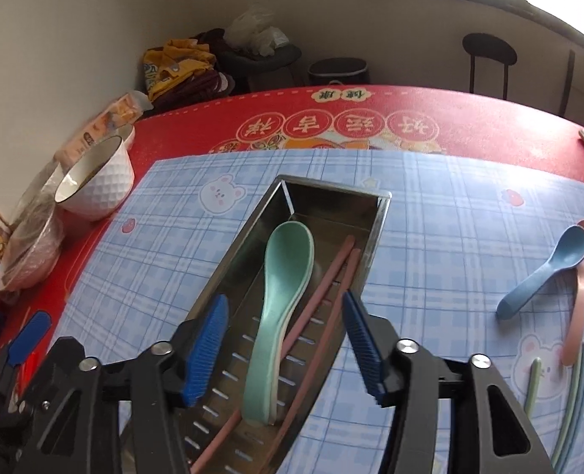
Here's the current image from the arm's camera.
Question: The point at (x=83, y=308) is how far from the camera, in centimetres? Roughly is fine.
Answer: That's 23 cm.

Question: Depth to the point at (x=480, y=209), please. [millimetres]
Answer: Looks like 198 mm.

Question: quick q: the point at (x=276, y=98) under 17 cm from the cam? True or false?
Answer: false

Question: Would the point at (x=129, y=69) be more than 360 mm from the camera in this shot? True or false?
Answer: true

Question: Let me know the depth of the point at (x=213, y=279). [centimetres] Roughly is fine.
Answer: 17 cm, roughly.

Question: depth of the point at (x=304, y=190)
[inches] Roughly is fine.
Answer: Looks like 8 in.

